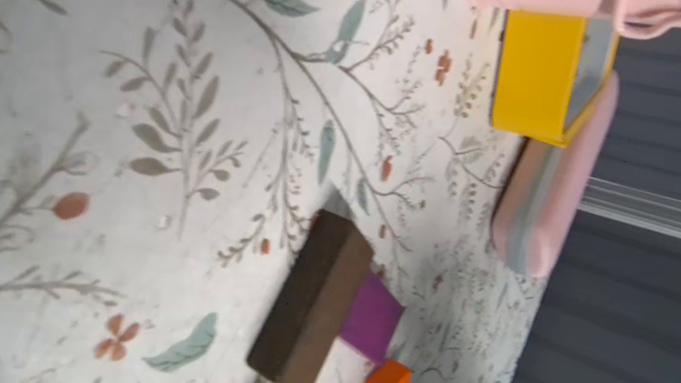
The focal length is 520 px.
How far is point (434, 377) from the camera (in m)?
0.39
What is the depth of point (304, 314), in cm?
18.0
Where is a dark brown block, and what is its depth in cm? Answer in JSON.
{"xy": [313, 303], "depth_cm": 18.1}
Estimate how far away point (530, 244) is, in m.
0.38
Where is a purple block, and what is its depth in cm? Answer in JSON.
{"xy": [375, 313], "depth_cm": 22.7}
